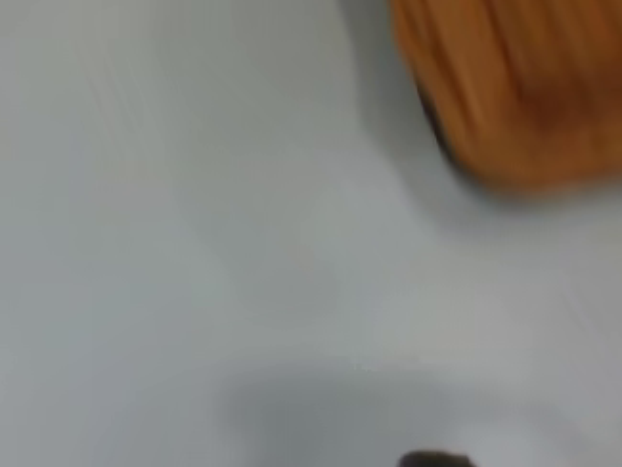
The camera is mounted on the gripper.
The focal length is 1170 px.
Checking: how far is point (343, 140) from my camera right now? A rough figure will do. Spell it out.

fifty-six centimetres

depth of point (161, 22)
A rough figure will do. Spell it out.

fifty-seven centimetres

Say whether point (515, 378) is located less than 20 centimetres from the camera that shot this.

no

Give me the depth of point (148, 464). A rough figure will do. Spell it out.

fifty-four centimetres

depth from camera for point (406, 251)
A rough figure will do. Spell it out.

fifty-five centimetres

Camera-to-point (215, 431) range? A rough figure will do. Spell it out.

fifty-four centimetres

